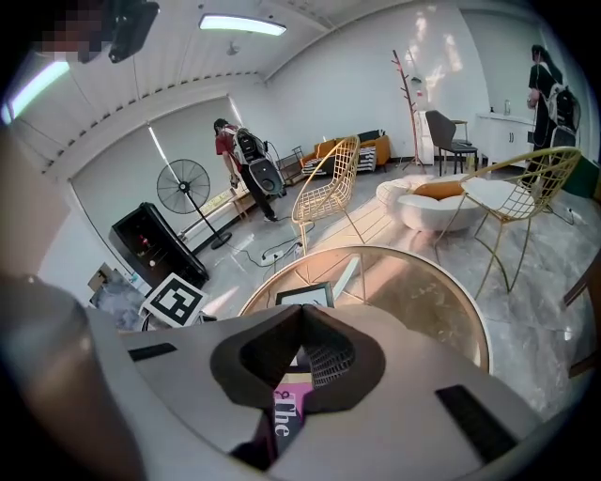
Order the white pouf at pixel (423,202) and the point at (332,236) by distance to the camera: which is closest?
The white pouf at pixel (423,202)
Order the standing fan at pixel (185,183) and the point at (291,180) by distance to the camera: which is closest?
The standing fan at pixel (185,183)
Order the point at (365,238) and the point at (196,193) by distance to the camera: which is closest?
The point at (365,238)
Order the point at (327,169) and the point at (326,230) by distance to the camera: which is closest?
The point at (326,230)
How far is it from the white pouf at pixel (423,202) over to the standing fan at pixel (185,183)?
8.9ft
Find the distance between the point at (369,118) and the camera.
6.7ft
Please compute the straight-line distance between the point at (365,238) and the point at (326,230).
1.3ft
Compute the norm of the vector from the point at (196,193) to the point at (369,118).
10.6ft
